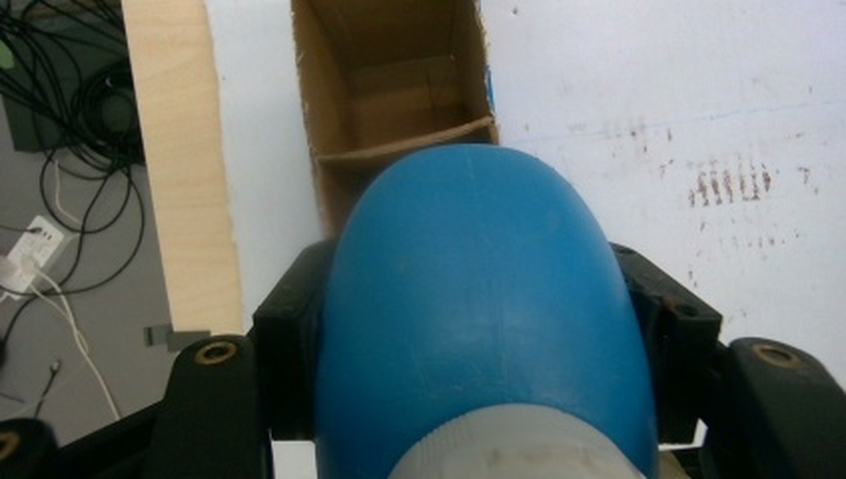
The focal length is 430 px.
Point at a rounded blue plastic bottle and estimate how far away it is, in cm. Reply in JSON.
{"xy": [479, 314], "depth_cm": 6.7}
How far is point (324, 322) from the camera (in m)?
0.079
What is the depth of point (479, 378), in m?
0.063
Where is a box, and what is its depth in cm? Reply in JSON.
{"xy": [392, 62], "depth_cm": 37.9}
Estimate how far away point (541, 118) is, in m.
0.384
